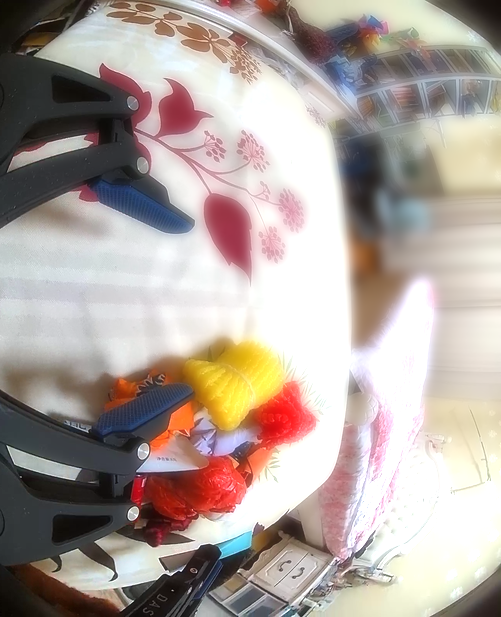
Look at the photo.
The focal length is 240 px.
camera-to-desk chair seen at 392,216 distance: 195 centimetres.
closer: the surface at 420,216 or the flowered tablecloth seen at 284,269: The flowered tablecloth seen at 284,269.
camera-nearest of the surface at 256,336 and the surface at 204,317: The surface at 204,317.
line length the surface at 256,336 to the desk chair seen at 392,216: 243 centimetres.
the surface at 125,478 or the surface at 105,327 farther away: The surface at 105,327.
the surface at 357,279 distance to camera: 207 centimetres.
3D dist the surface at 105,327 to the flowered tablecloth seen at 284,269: 19 centimetres.
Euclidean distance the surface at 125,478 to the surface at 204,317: 13 centimetres.
